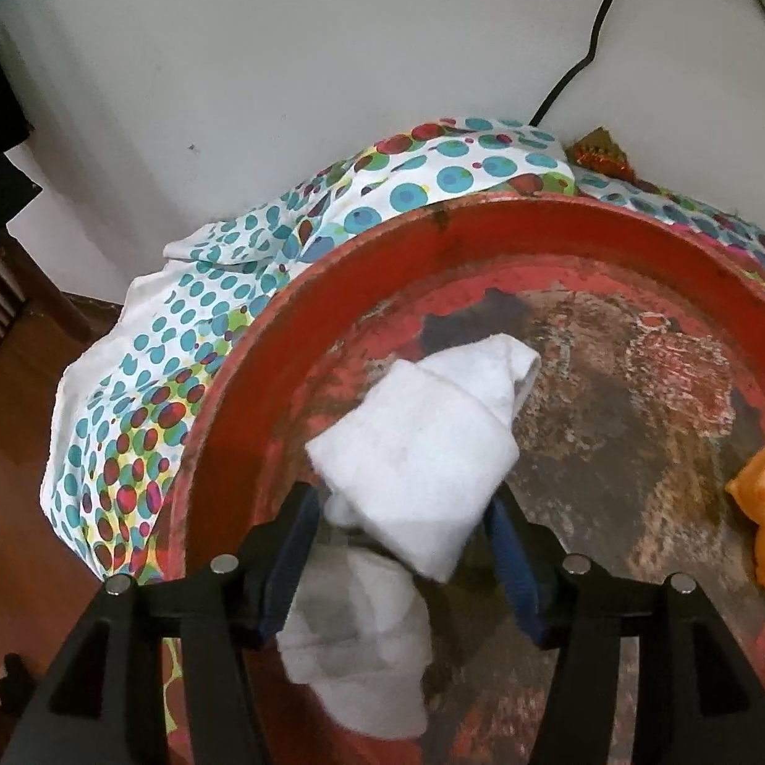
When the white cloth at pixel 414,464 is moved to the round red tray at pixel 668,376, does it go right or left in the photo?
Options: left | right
right
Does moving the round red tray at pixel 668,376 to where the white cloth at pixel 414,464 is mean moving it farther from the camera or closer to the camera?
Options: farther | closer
closer
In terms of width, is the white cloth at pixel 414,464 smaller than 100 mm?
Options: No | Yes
Yes
